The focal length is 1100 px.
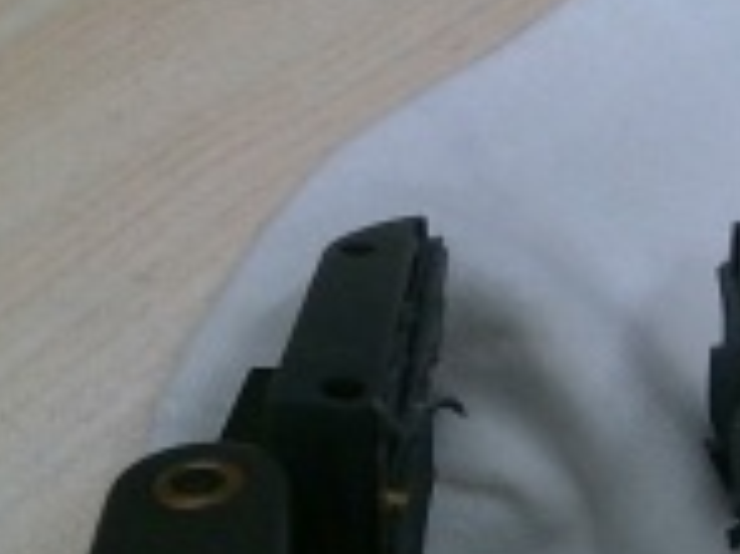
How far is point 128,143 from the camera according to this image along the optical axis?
0.130m

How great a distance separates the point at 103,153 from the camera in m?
0.129

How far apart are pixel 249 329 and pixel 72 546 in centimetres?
2.7

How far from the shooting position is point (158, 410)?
11.5 centimetres

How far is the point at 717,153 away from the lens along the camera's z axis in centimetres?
12.5

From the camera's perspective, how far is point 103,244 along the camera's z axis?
0.407 ft

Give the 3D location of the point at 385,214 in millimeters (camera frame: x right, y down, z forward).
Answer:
(2, -7, 124)

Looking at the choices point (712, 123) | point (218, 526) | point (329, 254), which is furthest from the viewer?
point (712, 123)

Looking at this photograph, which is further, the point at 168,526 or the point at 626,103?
the point at 626,103

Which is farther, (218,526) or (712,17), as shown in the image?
(712,17)

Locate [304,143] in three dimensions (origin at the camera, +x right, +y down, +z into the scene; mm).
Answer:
(-7, -16, 129)

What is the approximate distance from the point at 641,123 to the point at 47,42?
7.2cm

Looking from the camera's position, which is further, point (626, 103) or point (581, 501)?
point (626, 103)

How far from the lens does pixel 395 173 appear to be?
12.6cm

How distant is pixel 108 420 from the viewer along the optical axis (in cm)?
11.5

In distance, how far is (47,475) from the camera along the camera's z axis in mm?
113

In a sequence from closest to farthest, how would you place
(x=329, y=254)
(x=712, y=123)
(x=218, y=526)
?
(x=218, y=526) < (x=329, y=254) < (x=712, y=123)

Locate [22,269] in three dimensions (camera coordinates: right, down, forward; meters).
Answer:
(-0.037, -0.001, 0.123)

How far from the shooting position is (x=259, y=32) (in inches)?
5.35

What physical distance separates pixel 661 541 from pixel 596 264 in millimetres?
31

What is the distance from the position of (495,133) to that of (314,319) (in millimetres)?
52

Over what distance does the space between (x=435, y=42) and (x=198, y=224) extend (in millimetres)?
37
